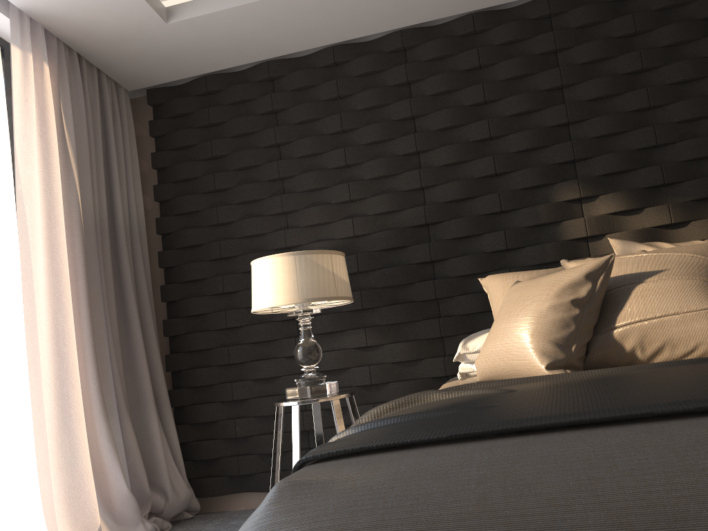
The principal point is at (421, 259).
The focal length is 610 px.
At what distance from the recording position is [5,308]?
2.47m

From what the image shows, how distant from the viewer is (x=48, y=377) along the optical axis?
8.68 feet

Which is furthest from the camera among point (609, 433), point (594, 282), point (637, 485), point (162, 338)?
point (162, 338)

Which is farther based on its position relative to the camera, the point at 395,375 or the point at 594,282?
the point at 395,375

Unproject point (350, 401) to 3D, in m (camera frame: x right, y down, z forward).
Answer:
(-0.31, 0.63, 2.68)

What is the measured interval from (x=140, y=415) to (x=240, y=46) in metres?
2.03

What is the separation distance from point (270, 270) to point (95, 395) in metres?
1.01

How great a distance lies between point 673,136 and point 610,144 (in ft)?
0.98

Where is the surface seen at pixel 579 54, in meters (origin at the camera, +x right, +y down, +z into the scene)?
(0.82, -1.06, 3.14)

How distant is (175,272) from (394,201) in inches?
53.6

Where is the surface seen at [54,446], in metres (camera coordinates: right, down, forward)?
(-1.58, 0.81, 2.61)

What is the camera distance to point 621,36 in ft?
10.2

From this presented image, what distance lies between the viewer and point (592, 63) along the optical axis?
3.14 meters

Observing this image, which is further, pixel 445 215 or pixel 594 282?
pixel 445 215

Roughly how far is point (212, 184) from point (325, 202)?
2.26ft

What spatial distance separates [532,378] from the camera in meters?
1.71

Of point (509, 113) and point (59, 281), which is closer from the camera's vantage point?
point (59, 281)

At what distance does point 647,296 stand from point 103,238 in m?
2.69

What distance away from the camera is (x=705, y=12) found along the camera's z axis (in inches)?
119

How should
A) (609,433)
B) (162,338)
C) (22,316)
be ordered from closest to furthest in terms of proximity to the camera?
(609,433) → (22,316) → (162,338)

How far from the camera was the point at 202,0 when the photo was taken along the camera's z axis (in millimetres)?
2998

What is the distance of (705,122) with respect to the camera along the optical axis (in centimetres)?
299

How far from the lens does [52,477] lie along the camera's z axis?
2.59 m
